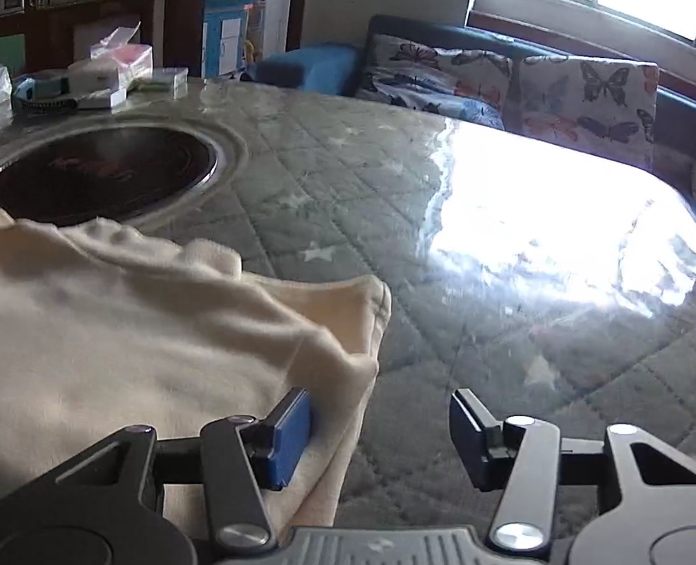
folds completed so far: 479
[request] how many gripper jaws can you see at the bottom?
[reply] two jaws
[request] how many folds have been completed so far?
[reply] 479 folds
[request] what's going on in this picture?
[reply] a gripper with two jaws is held over a table with a shiny quilted-looking cover, next to a folded cream cloth, with a blue sofa in the background.
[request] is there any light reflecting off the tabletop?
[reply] yes, there's a big bright glare on it.
[request] what is distance of the garment located at (129,335) to the camera
[reply] The garment located at (129,335) sits about 18.4 centimetres away.
[request] Would you say point (571,212) is behind point (397,447), depth-wise, from the camera's view? Reply YES or NO.
[reply] YES
[request] Would you say point (511,505) or point (527,154) is farther from the camera?
[reply] I'd go with point (527,154).
[request] Give me the depth of point (616,308).
[reply] Close to 26.3 centimetres.
